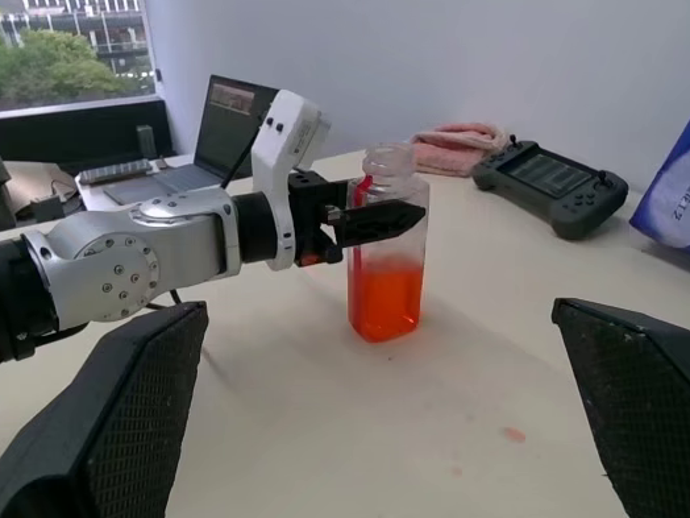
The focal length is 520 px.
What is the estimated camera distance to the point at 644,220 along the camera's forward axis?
0.528 metres

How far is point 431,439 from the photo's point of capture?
13.32 inches

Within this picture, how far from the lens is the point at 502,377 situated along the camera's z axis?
38.7 centimetres

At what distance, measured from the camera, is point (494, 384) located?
382 millimetres

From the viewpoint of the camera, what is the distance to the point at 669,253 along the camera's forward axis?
54.9 centimetres

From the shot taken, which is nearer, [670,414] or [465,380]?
[670,414]

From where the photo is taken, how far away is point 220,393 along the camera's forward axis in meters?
0.378

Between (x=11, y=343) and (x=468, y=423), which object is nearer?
(x=11, y=343)

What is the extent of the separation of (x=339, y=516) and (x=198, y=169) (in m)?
0.881

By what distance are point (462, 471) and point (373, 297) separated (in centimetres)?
14.4

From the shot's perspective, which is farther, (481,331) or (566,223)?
(566,223)

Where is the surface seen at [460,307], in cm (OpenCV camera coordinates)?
(10.3, 4.4, 46.9)

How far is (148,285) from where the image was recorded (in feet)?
0.959

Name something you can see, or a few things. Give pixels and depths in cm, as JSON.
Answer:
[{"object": "laptop", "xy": [236, 111], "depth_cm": 101.5}, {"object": "orange-red drink", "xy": [385, 302], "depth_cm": 41.1}]

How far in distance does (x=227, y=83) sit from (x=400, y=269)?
781 millimetres

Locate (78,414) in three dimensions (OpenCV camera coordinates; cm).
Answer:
(-3.3, 1.9, 6.3)

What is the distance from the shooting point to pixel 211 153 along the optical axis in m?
1.050

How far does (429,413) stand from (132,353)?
313 mm
